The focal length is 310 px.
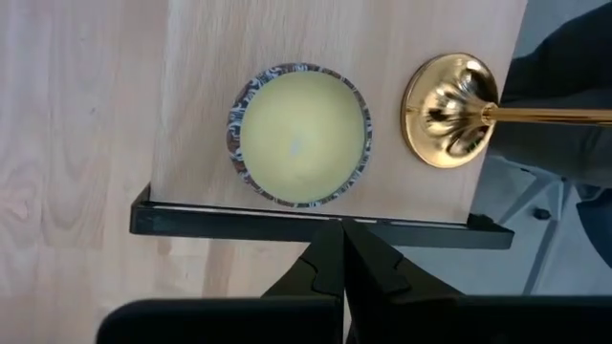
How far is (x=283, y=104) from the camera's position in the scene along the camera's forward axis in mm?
125

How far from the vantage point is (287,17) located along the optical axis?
0.15 m

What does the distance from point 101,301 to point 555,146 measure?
79.7 centimetres

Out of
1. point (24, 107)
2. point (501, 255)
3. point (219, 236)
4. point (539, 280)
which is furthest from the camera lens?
point (539, 280)

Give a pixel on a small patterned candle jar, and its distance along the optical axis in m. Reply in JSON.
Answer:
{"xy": [298, 134], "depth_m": 0.130}

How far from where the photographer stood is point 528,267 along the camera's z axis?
5.448 ft

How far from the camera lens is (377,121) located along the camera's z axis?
0.570ft

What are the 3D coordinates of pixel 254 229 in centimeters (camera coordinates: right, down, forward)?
(-2.4, 2.5, 13.9)

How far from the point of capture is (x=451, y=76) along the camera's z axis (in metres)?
0.17

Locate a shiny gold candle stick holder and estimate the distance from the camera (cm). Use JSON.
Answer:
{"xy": [449, 109], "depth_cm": 17.2}

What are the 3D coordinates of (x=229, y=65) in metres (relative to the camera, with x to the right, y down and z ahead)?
(-0.037, -0.051, 0.144)

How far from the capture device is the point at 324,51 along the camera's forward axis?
0.511 feet

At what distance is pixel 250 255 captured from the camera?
1.071ft

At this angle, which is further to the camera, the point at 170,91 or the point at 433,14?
the point at 433,14

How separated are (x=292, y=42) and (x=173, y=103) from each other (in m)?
0.06

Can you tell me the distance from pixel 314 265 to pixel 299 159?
69 millimetres

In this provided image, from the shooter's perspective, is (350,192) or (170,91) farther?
(350,192)

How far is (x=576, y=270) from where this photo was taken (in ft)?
5.81

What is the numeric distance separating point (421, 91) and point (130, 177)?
0.816 feet
